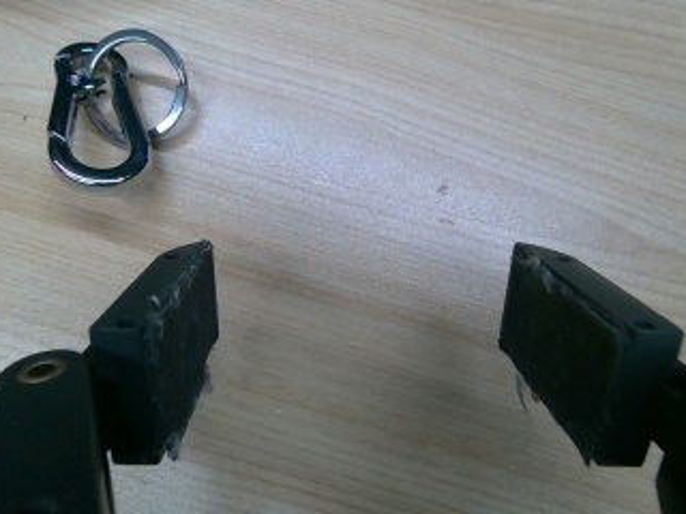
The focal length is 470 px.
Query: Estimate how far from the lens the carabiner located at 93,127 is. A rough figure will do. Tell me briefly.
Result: 125 mm from the camera.
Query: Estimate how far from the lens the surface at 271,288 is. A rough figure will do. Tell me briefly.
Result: 118 mm from the camera.
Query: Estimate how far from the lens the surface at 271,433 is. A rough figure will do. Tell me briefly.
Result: 110 mm from the camera.
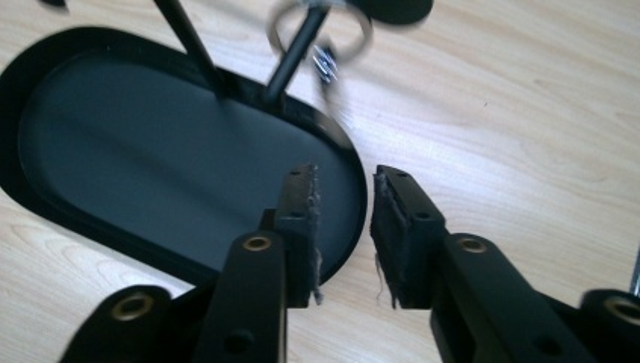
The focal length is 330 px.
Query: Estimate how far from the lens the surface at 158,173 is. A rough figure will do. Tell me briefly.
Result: 268 mm from the camera.
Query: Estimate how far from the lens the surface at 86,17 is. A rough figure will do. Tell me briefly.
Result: 291 mm from the camera.
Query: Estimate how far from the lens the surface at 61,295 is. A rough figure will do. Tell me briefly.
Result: 253 mm from the camera.
